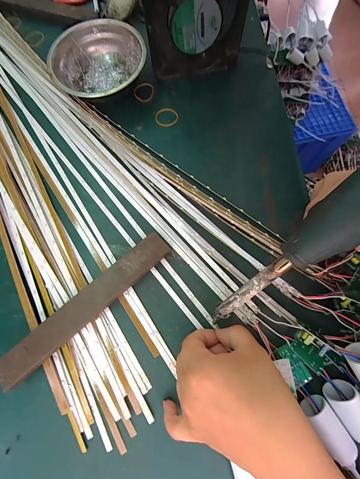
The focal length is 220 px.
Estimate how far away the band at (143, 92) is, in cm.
31.4
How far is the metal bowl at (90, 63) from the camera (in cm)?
30.1
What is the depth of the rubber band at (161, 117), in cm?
30.6
